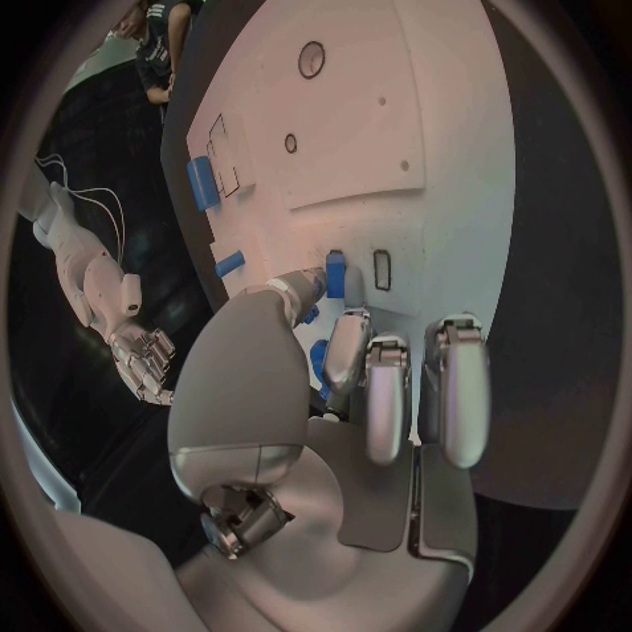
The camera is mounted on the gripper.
**Question:** Estimate depth: the small blue peg at (335, 272).
(a) 131 mm (b) 70 mm
**Answer:** a

**Question:** Distance to pixel (233, 290) exceeds distance to pixel (341, 286) by how much?
(a) 157 mm (b) 647 mm (c) 319 mm (d) 1312 mm
**Answer:** a

**Question:** Guess how far pixel (268, 186) is from the lens.
(a) 307 mm (b) 150 mm (c) 625 mm
**Answer:** b

